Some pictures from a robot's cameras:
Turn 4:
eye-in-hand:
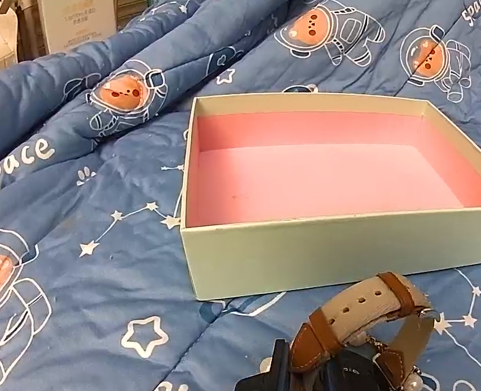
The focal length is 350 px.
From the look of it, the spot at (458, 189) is 23 cm from the camera.
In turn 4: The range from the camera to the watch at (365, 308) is 10 cm.
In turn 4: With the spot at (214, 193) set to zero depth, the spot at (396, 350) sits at -12 cm.
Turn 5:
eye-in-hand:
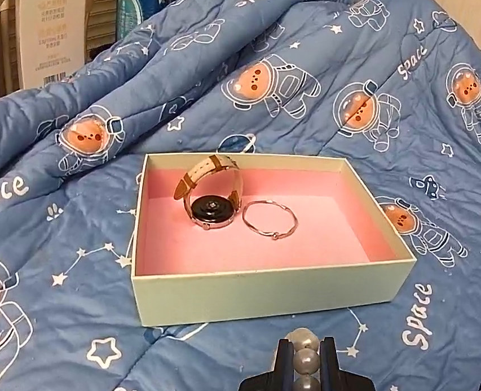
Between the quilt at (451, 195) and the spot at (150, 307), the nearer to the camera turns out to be the spot at (150, 307).
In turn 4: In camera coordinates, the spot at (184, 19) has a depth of 38 cm.
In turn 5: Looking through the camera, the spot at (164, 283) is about 19 cm away.
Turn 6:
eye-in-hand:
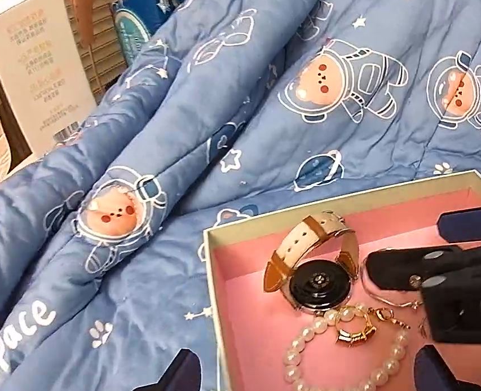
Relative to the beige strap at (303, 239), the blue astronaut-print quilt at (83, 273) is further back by 4 cm.
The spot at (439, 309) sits 8 cm from the camera.
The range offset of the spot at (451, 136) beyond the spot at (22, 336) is 11 cm.
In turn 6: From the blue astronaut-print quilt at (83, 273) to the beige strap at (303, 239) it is 15 cm.
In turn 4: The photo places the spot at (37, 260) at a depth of 18 cm.
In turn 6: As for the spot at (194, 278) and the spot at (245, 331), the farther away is the spot at (194, 278).
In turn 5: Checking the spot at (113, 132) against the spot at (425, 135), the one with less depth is the spot at (113, 132).
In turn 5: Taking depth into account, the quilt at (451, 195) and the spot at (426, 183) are 4 cm apart.
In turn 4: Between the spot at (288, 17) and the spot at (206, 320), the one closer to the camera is the spot at (206, 320).
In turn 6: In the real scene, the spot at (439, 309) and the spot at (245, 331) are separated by 14 cm, point to point.
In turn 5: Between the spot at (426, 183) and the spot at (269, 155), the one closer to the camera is the spot at (269, 155).
